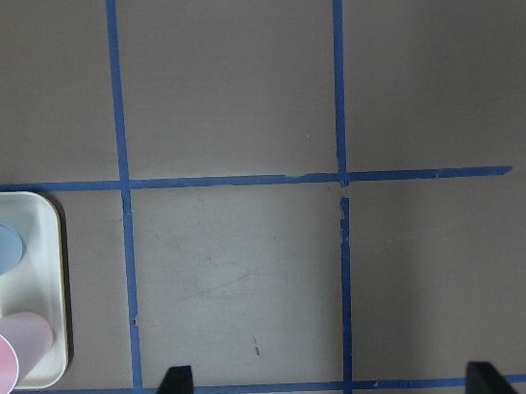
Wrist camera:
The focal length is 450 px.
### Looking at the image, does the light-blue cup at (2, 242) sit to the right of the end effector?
No

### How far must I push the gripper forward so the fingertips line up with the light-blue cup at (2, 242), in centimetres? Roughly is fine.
30

